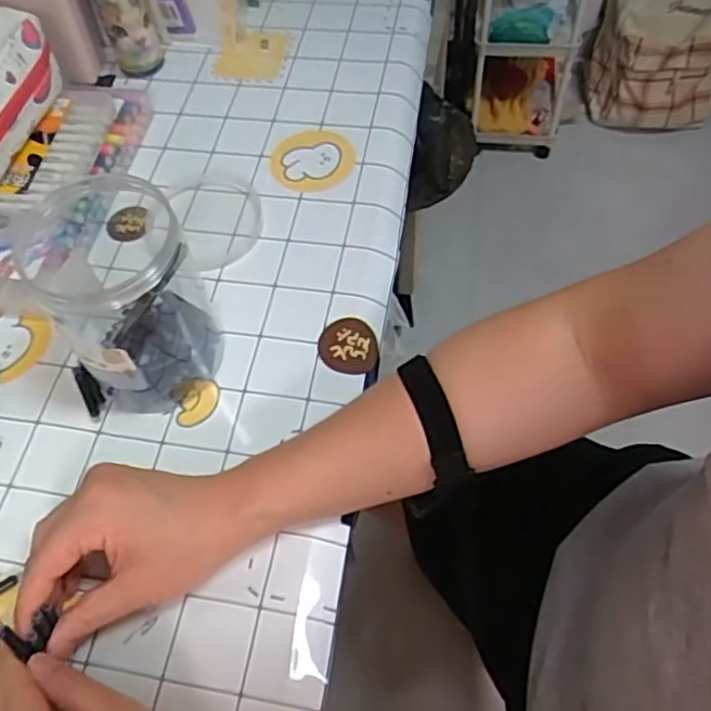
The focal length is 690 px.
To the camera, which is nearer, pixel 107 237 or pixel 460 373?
pixel 460 373

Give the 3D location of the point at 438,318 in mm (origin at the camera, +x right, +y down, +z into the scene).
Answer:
(220, -102, 1833)

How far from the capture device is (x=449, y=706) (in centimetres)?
115.0

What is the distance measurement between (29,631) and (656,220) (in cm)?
179.4

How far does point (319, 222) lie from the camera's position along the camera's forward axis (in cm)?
60.7

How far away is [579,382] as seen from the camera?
0.419 m

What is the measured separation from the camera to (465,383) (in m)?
0.419

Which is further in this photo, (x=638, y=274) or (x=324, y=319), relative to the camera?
(x=324, y=319)

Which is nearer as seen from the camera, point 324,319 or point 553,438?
point 553,438

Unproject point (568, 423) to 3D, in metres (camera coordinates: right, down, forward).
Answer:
(0.131, 0.041, 0.432)

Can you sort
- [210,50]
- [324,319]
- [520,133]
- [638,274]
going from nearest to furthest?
[638,274] → [324,319] → [210,50] → [520,133]

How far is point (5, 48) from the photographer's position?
55.2 cm

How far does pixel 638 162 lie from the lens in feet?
5.719

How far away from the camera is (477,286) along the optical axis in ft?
6.033

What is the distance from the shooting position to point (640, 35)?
62.73 inches

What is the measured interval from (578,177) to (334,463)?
1.530m

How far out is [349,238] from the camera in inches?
23.48

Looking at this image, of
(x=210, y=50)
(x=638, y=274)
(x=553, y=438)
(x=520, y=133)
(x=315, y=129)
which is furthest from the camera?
(x=520, y=133)

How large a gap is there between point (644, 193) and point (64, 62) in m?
1.509

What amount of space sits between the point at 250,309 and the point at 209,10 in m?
0.390

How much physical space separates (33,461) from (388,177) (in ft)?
1.279

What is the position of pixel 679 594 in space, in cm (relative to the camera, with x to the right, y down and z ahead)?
(17.3, 12.7, 38.3)

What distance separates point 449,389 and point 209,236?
289 millimetres
